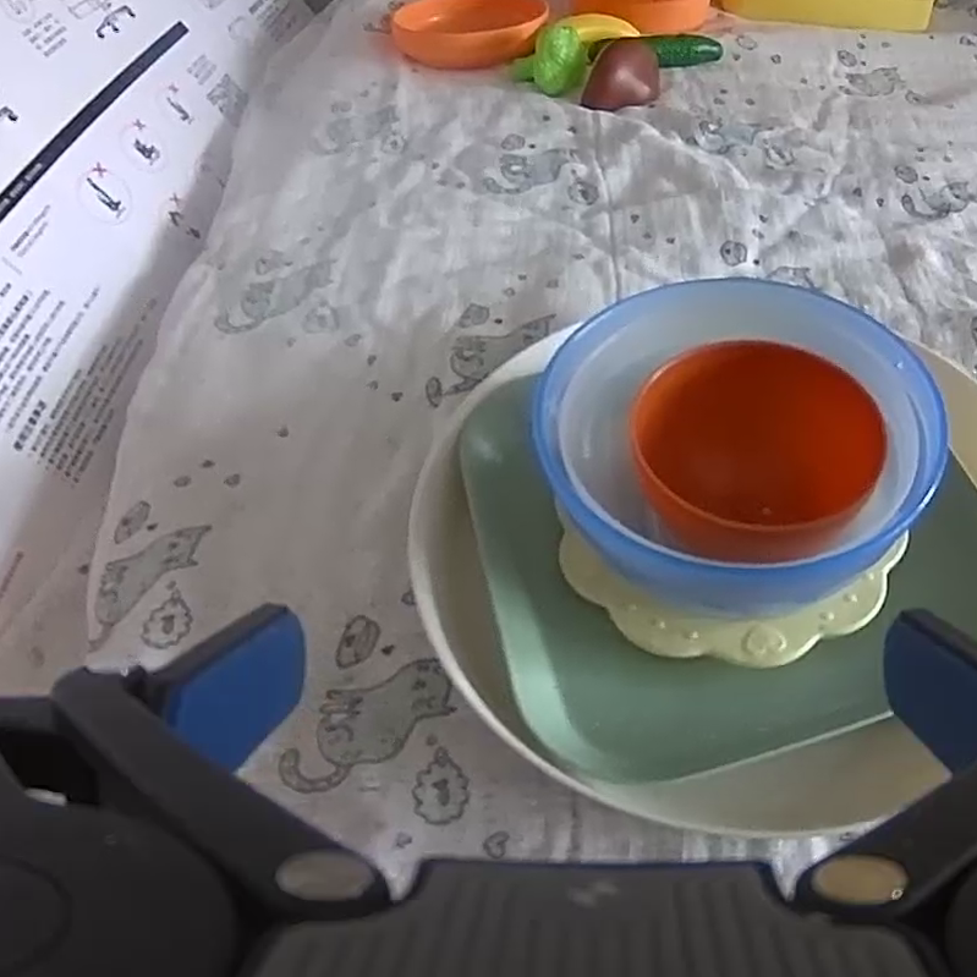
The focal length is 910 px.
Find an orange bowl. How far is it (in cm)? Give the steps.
Location: (759, 451)
Endpoints: (630, 451), (888, 451)
Span in pixels = 888 - 630 = 258 px
Physical span ≈ 6.6 cm
Distance = focal length × physical span / span in pixels = 910 × 6.6 / 258 = 23.3 cm
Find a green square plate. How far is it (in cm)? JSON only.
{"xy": [680, 709], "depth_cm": 21.3}
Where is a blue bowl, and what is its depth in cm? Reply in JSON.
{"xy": [752, 564], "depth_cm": 20.5}
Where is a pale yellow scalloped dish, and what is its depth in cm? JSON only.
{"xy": [739, 636], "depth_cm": 22.0}
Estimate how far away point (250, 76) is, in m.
0.548
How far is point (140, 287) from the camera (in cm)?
38.4
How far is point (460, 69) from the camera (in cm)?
48.7
